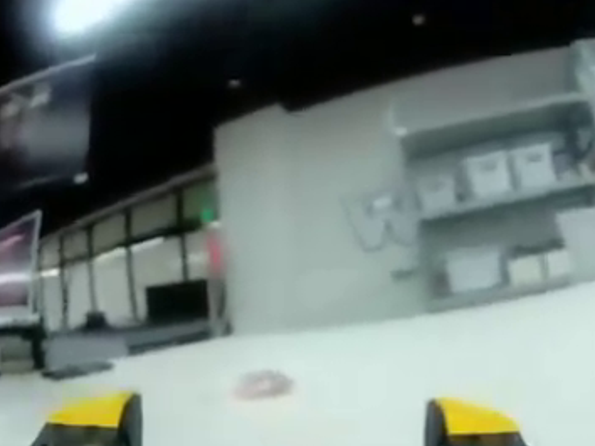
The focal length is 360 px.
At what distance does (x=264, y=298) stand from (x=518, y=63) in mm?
3078

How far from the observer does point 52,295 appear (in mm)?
4381

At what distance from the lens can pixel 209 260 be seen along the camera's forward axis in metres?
3.064

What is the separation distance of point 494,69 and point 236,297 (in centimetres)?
305.0

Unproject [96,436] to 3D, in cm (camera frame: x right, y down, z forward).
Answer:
(-5.0, 5.3, 6.7)

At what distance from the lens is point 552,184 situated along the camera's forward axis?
175.1 cm

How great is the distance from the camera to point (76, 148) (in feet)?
2.272

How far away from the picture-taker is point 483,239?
2.476 m

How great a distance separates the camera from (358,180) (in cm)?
299.1

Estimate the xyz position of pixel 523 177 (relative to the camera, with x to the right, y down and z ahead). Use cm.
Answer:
(141.1, -29.3, 189.8)

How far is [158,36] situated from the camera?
221.7cm

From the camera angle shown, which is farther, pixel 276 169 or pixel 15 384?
pixel 276 169

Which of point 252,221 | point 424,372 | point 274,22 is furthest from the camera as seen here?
point 252,221

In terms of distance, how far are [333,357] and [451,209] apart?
167.9 centimetres

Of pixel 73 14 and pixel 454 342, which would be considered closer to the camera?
pixel 454 342

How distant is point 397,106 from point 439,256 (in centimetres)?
133.7

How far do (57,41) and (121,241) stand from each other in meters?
2.967

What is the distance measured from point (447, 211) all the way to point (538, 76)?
1732 mm

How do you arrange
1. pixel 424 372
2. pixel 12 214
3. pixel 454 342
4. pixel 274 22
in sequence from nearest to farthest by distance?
pixel 424 372 < pixel 454 342 < pixel 12 214 < pixel 274 22

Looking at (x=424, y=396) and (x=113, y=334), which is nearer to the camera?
(x=424, y=396)

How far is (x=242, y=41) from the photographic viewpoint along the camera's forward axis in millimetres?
2435

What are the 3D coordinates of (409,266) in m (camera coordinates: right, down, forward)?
(0.879, 0.336, 2.698)

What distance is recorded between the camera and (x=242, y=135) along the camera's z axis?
330.1 centimetres
